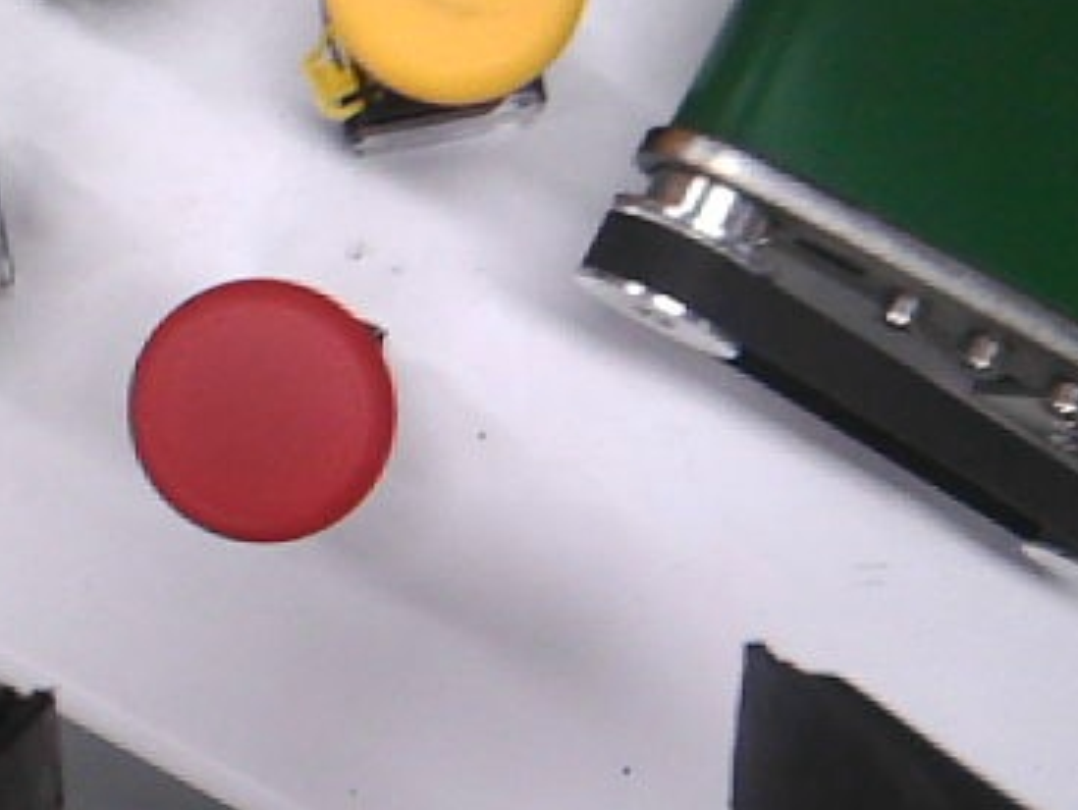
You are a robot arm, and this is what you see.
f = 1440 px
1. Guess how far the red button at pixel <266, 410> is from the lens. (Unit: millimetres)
approx. 206 mm
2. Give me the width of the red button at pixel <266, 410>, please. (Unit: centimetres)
approx. 3.8 cm
